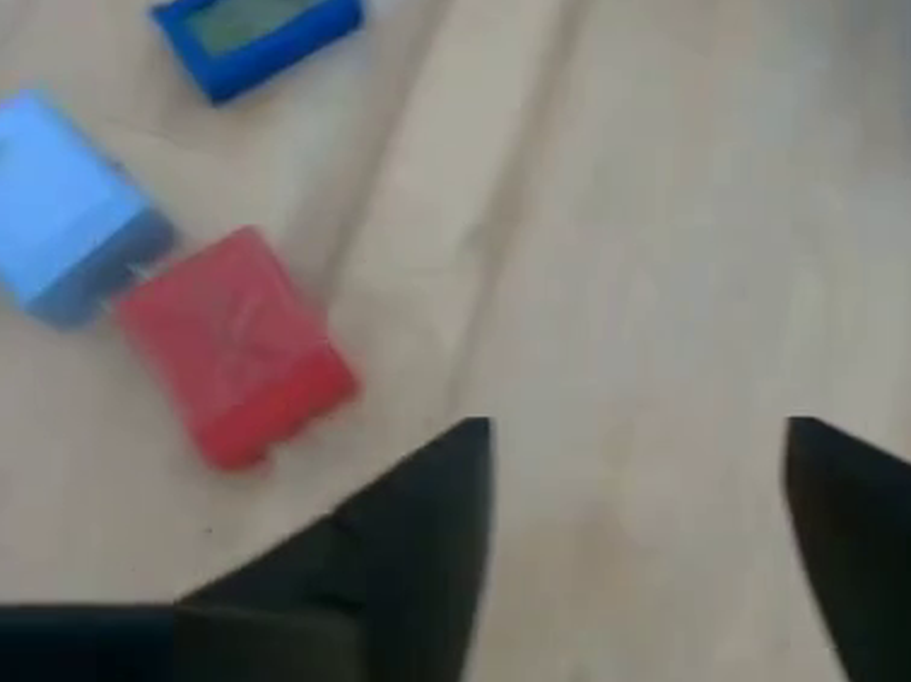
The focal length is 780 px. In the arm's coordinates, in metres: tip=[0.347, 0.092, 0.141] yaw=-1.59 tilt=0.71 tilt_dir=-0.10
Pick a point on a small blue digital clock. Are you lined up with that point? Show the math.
Small blue digital clock: pixel (251, 22)
Spot straight below the gripper: (564, 526)
Error right in the picture ≈ -0.110 m
Error up in the picture ≈ 0.163 m
Picture right, in the arm's axes = (cos(yaw), sin(yaw)) = (cos(-1.59), sin(-1.59)) = (-0.019, -1.000)
Picture up, in the arm's axes = (-sin(yaw), cos(yaw)) = (1.000, -0.019)
Move = error right × picture right + error up × picture up = -0.110 × (-0.019, -1.000) + 0.163 × (1.000, -0.019) = (0.165, 0.107) m
Goal = tip + move = (0.347, 0.092) + (0.165, 0.107) = (0.512, 0.199) m
Distance to move = √(0.165² + 0.107²) = 0.197 m
Lined up (within 0.02 m)? 0.197 ≥ 0.02, so no
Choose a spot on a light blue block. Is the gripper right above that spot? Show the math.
Light blue block: pixel (37, 203)
Spot straight below the gripper: (564, 526)
Error right in the picture ≈ -0.156 m
Error up in the picture ≈ 0.084 m
Picture right, in the arm's axes = (cos(yaw), sin(yaw)) = (cos(-1.59), sin(-1.59)) = (-0.019, -1.000)
Picture up, in the arm's axes = (-sin(yaw), cos(yaw)) = (1.000, -0.019)
Move = error right × picture right + error up × picture up = -0.156 × (-0.019, -1.000) + 0.084 × (1.000, -0.019) = (0.087, 0.154) m
Goal = tip + move = (0.347, 0.092) + (0.087, 0.154) = (0.434, 0.246) m
Distance to move = √(0.087² + 0.154²) = 0.177 m
Lined up (within 0.02 m)? 0.177 ≥ 0.02, so no
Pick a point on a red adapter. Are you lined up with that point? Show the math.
Red adapter: pixel (230, 336)
Spot straight below the gripper: (564, 526)
Error right in the picture ≈ -0.098 m
Error up in the picture ≈ 0.048 m
Picture right, in the arm's axes = (cos(yaw), sin(yaw)) = (cos(-1.59), sin(-1.59)) = (-0.019, -1.000)
Picture up, in the arm's axes = (-sin(yaw), cos(yaw)) = (1.000, -0.019)
Move = error right × picture right + error up × picture up = -0.098 × (-0.019, -1.000) + 0.048 × (1.000, -0.019) = (0.050, 0.097) m
Goal = tip + move = (0.347, 0.092) + (0.050, 0.097) = (0.397, 0.189) m
Distance to move = √(0.050² + 0.097²) = 0.109 m
Lined up (within 0.02 m)? 0.109 ≥ 0.02, so no
